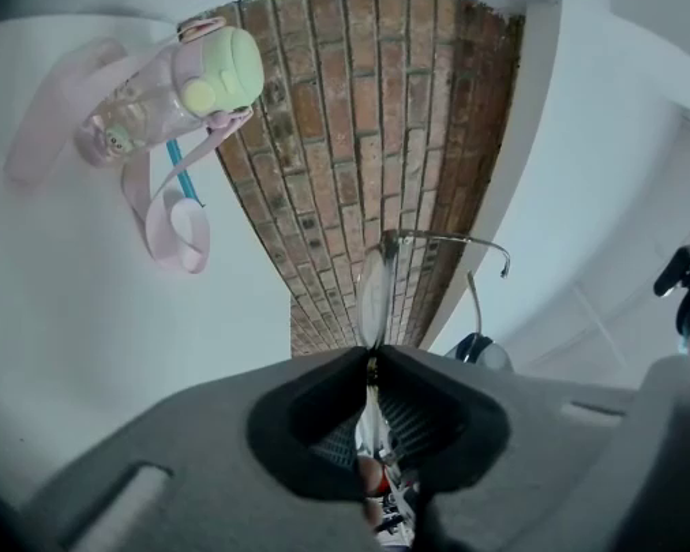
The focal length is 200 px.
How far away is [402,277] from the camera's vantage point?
89.0 centimetres

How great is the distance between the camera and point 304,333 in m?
1.098

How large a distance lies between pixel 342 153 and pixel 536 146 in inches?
17.43

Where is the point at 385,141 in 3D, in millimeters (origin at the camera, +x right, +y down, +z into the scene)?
(85, -307, 401)

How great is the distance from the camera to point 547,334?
1144 millimetres

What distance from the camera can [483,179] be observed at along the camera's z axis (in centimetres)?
51.4

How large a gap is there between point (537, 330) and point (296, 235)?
1.927m

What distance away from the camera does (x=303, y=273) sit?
0.718 m

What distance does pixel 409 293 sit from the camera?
3.358 ft

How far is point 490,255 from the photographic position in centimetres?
59.5

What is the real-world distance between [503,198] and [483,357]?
1.766 ft

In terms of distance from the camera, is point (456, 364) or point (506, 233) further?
point (506, 233)

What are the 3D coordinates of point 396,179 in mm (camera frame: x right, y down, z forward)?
(130, -252, 486)

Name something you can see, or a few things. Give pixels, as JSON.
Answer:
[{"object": "glasses", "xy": [377, 290]}]

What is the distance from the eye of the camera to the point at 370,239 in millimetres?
649

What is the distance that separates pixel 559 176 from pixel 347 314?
3.264 feet

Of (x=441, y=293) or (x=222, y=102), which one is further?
(x=441, y=293)

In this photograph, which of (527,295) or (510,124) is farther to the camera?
(527,295)
